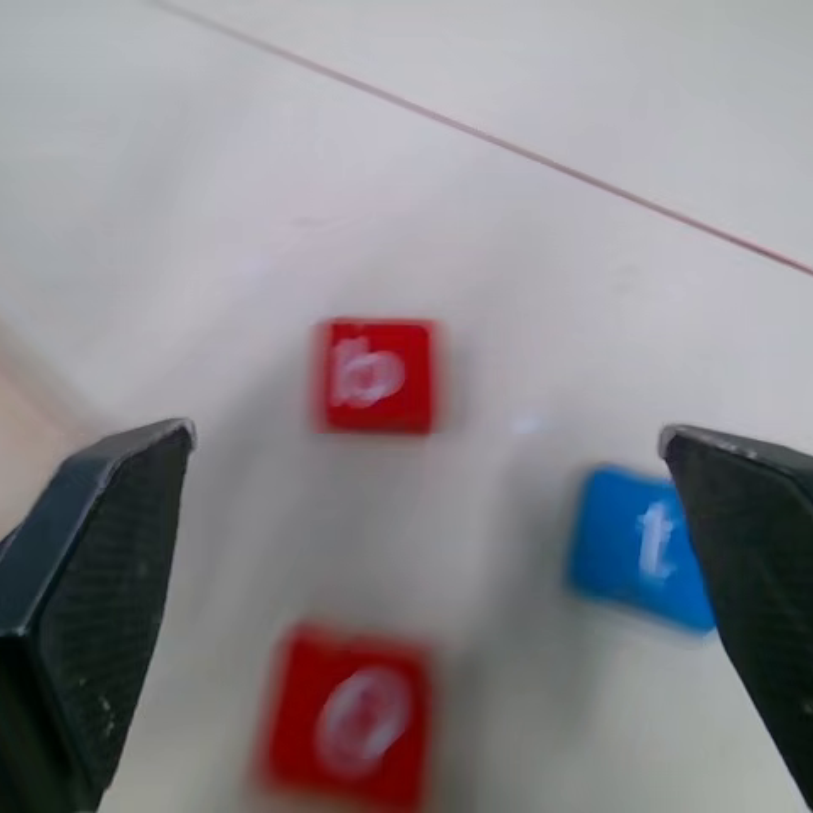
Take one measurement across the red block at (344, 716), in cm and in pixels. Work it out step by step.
Physical size ≈ 2.7 cm
Opposite edges: (276, 705), (429, 731)
Size in pixels = √((429 - 276)² + (731 - 705)²) = 155 px
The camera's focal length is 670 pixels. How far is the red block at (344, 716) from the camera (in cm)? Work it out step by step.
Distance from the camera = focal length · physical size / size in pixels = 670 · 2.7 / 155 = 11.7 cm
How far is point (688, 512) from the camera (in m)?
0.096
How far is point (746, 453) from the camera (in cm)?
8.1
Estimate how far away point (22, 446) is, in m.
0.161
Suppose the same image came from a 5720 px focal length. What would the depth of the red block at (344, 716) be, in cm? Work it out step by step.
Distance from the camera = focal length · physical size / size in pixels = 5720 · 2.7 / 155 = 99.6 cm
